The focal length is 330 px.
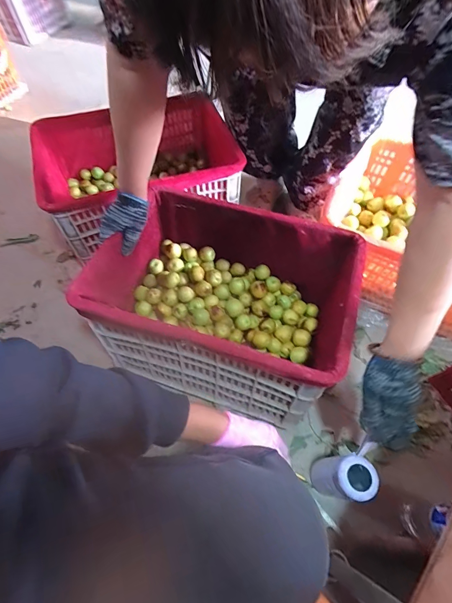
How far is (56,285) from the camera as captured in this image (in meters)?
0.923

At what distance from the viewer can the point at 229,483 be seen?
309 mm

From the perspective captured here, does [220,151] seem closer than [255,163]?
No

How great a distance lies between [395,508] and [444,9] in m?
0.800

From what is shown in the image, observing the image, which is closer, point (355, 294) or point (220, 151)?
point (355, 294)

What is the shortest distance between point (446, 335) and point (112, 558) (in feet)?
2.832

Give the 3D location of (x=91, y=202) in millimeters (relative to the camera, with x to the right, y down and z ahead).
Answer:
(-305, -226, 735)

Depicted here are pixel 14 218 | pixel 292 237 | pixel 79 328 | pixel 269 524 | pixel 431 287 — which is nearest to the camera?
pixel 269 524

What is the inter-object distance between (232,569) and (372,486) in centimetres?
36.4

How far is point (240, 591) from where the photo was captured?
0.258m

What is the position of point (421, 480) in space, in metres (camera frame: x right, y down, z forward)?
(0.407, 0.371, 0.681)

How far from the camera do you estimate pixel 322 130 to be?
2.282ft

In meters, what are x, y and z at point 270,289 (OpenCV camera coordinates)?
(0.108, -0.030, 0.794)

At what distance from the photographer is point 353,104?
23.60 inches

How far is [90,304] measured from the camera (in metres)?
0.546

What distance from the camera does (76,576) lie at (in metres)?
0.305

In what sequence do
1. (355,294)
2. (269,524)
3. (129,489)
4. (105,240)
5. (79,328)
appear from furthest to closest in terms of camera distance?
1. (79,328)
2. (105,240)
3. (355,294)
4. (129,489)
5. (269,524)

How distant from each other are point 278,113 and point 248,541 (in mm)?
825

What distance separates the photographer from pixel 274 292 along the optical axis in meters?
0.803

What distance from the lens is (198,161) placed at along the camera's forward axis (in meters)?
0.964

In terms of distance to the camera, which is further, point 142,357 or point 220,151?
point 220,151

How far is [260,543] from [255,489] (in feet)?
0.138

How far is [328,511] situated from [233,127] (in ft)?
2.874
